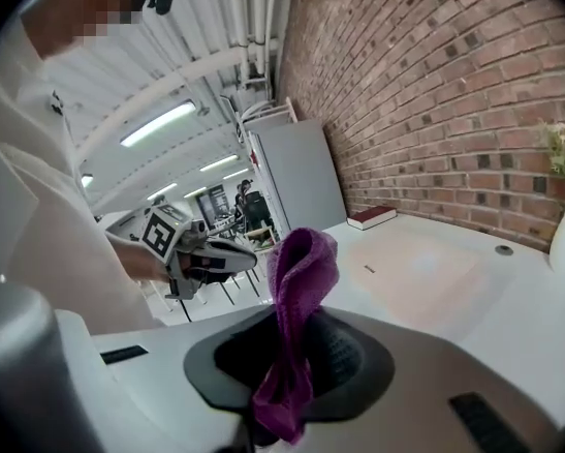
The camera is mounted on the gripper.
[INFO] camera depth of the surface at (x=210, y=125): 2919 millimeters.
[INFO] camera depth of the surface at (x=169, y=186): 4079 millimeters.
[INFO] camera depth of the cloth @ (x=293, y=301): 80 millimeters.
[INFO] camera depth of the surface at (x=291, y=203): 1211 millimeters.
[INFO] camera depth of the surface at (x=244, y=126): 1585 millimeters.
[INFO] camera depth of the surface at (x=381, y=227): 662 millimeters.
